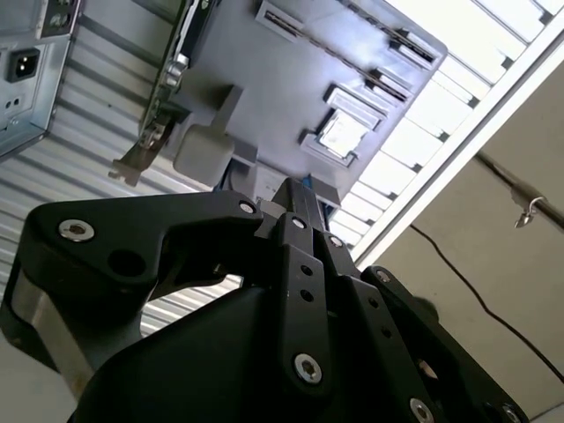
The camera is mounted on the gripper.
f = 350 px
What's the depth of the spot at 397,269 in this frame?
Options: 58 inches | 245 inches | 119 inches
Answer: 58 inches
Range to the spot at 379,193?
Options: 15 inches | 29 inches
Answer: 15 inches
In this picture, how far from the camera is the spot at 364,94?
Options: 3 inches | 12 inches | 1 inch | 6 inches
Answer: 12 inches
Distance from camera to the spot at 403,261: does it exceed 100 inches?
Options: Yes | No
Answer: No
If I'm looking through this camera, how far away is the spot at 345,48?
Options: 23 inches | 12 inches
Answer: 12 inches
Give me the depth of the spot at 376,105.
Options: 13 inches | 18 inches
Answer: 13 inches
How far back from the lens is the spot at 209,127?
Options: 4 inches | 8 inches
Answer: 8 inches
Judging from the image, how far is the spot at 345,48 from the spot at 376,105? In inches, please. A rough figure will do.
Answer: 2 inches
